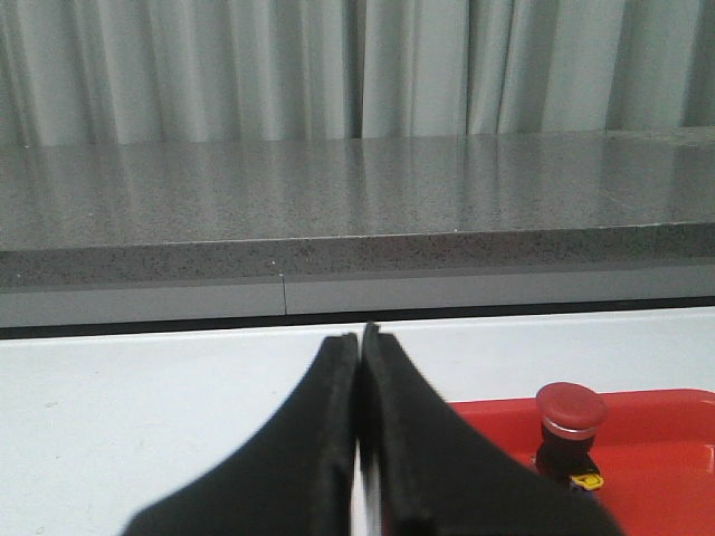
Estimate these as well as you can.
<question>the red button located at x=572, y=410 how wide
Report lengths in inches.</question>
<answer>1.4</answer>
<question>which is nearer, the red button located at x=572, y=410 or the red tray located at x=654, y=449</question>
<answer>red button</answer>
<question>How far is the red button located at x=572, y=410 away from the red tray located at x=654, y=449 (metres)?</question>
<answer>0.133</answer>
